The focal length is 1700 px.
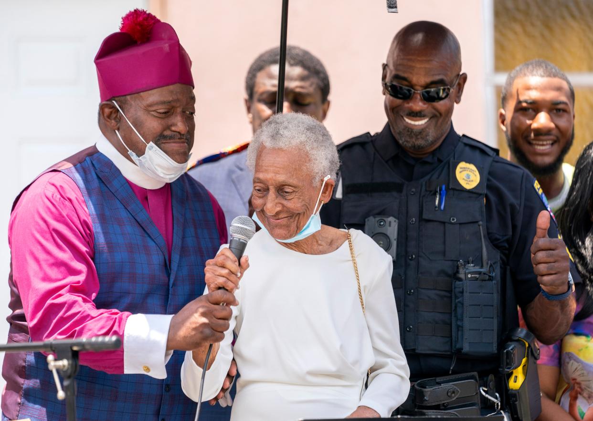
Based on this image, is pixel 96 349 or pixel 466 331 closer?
pixel 96 349

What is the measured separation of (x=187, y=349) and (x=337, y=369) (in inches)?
25.0

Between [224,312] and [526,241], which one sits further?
[526,241]

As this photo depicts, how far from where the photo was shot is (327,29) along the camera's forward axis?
40.6 feet

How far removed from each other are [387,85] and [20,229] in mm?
2467

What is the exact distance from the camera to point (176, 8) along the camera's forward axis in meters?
12.0

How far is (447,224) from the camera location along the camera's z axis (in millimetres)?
8000

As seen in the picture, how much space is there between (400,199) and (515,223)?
0.56 m

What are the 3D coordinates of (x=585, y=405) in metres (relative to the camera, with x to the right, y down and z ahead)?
(1.40, 0.95, 8.28)

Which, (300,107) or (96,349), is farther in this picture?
(300,107)

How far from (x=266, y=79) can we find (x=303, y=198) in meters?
4.10

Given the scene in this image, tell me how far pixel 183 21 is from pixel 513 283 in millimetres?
4557

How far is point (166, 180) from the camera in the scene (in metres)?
7.12

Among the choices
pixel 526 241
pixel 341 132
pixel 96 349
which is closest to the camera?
pixel 96 349

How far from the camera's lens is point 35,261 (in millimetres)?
6238

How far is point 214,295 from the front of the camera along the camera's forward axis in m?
5.61

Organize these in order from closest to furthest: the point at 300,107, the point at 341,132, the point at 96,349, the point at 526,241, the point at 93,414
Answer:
the point at 96,349 < the point at 93,414 < the point at 526,241 < the point at 300,107 < the point at 341,132

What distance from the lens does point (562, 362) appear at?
8.52m

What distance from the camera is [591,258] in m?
8.53

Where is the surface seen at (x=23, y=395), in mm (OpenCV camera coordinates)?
(-1054, 717, 6582)

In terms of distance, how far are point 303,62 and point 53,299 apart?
5.02 meters

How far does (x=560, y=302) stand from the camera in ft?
25.5

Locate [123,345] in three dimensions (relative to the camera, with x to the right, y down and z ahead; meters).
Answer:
(-0.61, 0.48, 5.98)
